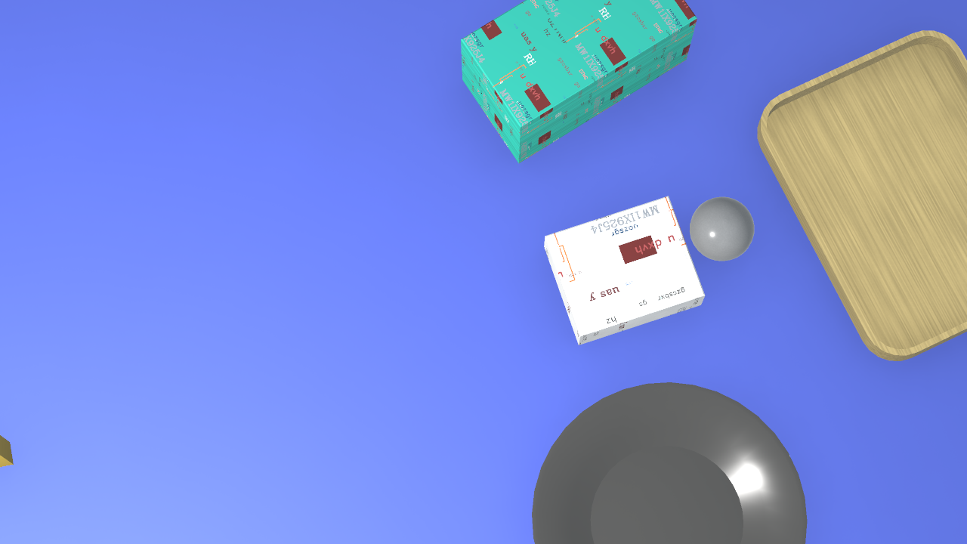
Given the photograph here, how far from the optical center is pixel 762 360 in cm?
133.9

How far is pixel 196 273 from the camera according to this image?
53.31 inches

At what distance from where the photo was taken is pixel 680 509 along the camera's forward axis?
1314 millimetres

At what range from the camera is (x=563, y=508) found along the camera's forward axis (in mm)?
1305

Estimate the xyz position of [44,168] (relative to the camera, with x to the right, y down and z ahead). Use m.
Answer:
(-0.278, -0.066, 1.370)

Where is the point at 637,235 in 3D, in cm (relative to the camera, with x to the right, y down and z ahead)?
(9.5, -2.2, 132.9)

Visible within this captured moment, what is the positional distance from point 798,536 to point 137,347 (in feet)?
1.379

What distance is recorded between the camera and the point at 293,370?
133.9cm

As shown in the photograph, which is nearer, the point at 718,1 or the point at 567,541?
the point at 567,541

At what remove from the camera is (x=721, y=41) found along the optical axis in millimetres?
1388

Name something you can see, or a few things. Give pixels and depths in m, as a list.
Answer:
- tray (883, 187): 1.362 m
- ball (721, 229): 1.319 m

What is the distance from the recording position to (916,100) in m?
1.375

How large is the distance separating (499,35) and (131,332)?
0.293 m

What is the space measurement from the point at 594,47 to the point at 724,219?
0.131 metres

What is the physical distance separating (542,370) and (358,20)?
25.7 cm

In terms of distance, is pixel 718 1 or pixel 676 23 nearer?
pixel 676 23

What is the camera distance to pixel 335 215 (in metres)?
1.362
